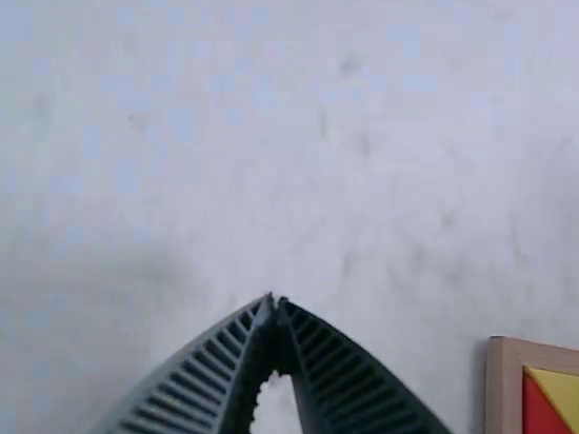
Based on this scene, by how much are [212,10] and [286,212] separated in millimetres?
78

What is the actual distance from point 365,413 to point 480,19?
0.597ft

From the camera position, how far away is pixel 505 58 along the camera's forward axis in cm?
20.7

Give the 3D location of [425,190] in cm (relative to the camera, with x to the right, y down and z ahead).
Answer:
(5.1, -1.0, 18.1)

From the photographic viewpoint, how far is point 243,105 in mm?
168

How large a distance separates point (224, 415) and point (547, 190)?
0.167 meters

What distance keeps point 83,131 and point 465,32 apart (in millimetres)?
157

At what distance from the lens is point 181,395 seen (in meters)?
0.092

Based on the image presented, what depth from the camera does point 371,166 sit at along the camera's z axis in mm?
177

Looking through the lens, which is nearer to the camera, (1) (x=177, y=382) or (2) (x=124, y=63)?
(1) (x=177, y=382)

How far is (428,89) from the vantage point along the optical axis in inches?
7.54

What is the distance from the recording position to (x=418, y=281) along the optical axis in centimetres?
17.2

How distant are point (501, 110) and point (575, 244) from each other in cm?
6.2

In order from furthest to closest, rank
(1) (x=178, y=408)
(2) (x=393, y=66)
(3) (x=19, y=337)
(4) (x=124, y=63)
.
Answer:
(2) (x=393, y=66) > (4) (x=124, y=63) > (3) (x=19, y=337) > (1) (x=178, y=408)

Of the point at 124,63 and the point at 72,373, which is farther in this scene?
the point at 124,63

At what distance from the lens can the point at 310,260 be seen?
162 millimetres

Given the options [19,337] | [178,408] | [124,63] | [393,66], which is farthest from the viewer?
[393,66]

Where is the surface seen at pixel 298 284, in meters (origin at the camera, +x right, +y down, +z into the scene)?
(0.003, 0.023, 0.159)

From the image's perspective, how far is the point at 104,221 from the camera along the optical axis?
147mm

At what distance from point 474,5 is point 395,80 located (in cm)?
5.8

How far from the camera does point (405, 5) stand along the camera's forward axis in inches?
7.78

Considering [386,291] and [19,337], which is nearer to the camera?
[19,337]

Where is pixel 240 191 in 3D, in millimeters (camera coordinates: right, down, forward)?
(-16, -9, 161)
